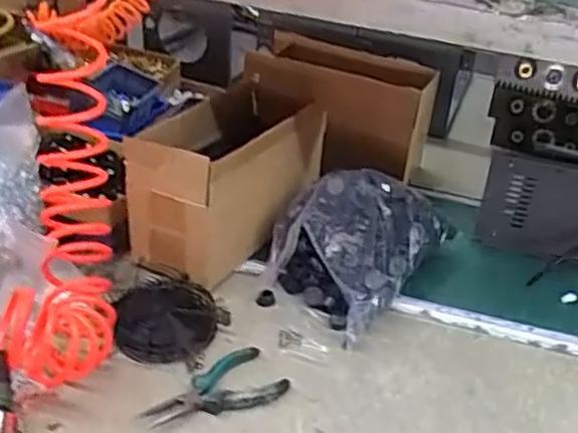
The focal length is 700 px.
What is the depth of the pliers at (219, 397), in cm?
76.1
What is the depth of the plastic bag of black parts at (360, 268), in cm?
94.1
